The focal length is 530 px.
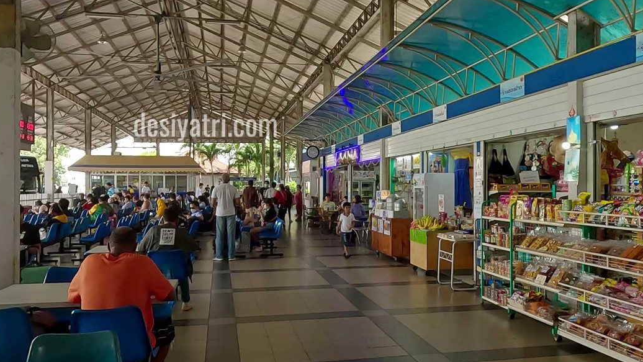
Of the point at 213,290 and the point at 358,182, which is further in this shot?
the point at 358,182

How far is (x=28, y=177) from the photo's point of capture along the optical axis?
1763 cm

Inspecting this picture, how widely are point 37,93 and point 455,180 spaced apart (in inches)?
778

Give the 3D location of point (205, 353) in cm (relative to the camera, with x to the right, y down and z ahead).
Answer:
(-95, 141, 433)

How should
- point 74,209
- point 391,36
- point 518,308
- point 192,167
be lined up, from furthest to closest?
point 192,167 > point 74,209 > point 391,36 > point 518,308

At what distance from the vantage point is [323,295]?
642 centimetres

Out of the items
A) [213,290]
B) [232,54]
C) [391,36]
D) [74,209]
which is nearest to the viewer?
[213,290]

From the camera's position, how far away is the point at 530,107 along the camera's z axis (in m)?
6.07

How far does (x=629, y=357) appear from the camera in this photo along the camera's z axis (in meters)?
3.85

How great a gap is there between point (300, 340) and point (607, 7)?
4404 millimetres

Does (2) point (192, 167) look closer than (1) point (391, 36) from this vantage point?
No

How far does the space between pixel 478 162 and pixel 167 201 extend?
7.64 meters

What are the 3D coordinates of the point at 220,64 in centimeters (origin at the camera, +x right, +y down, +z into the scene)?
(-233, -267, 1203)

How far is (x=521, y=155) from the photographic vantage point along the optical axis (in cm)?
779

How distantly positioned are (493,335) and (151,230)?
154 inches

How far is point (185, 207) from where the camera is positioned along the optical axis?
1564cm

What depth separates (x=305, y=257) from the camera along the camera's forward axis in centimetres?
964

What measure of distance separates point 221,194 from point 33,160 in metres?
12.0

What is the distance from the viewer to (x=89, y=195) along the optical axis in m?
15.2

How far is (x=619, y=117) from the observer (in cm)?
477

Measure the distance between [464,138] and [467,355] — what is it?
13.3 ft

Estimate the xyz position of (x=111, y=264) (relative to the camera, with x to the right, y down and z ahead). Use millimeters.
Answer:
(-1261, 502, 3156)

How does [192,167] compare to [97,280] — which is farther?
[192,167]
